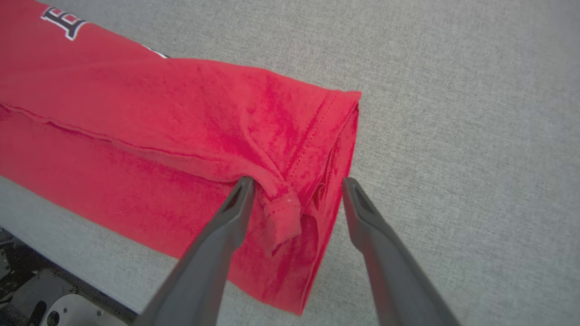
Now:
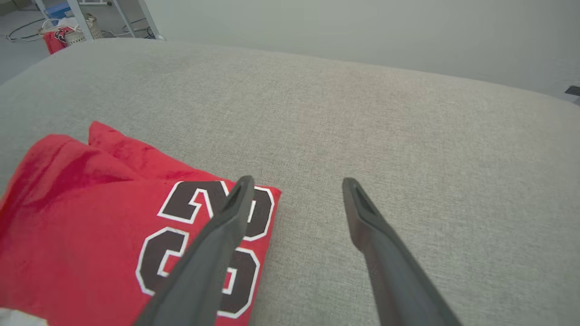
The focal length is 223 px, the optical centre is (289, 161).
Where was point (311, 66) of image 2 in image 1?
out of view
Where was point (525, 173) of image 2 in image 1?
[507, 37]
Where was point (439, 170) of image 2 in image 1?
[386, 21]
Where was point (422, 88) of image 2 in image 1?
out of view
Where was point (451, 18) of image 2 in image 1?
out of view
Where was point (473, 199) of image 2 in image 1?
[415, 61]
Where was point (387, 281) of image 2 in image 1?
on the gripper
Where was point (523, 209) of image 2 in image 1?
[478, 79]
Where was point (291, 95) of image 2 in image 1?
out of view
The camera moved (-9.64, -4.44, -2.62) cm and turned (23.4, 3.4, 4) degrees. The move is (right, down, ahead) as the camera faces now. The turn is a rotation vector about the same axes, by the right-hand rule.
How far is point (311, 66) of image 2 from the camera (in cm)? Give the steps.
Match in image 1: out of view, so can't triangulate
Estimated depth ≈ 36.5 cm
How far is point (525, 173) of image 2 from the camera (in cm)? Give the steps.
Match in image 1: (507, 37)
Lens distortion: too large to triangulate
Estimated depth ≈ 22.3 cm
